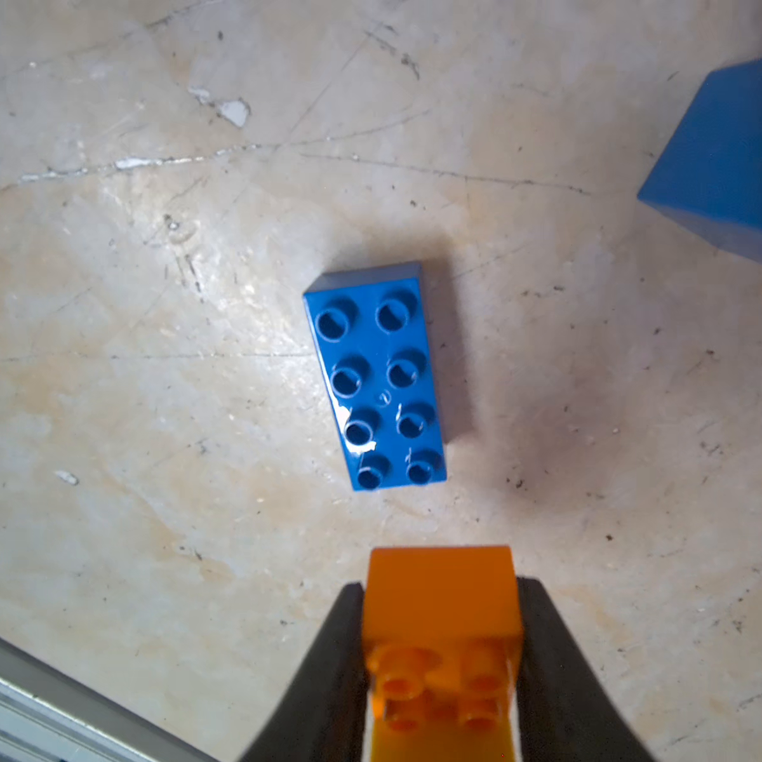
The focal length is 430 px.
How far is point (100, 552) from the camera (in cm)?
17.9
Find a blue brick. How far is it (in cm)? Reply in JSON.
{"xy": [363, 305], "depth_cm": 11.6}
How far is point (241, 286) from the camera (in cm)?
13.4
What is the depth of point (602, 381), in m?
0.147
